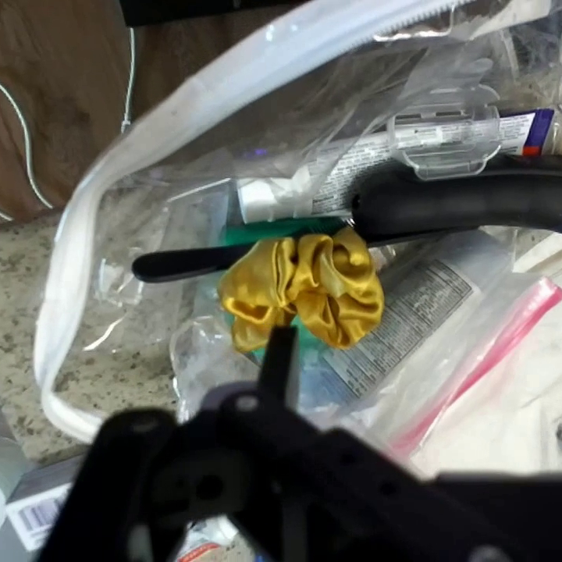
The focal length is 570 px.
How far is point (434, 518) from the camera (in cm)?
7.6
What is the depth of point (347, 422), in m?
0.300
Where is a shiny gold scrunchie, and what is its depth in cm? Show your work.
Pixel: (309, 289)
Edges: (222, 306), (380, 283)
Size in the image = sqrt((380 - 222)^2 + (306 - 283)^2) = 160 px
True size ≈ 8.2 cm
Distance = focal length * true size / size in the image = 570 * 8.2 / 160 = 29.2 cm
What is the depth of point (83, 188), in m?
0.217
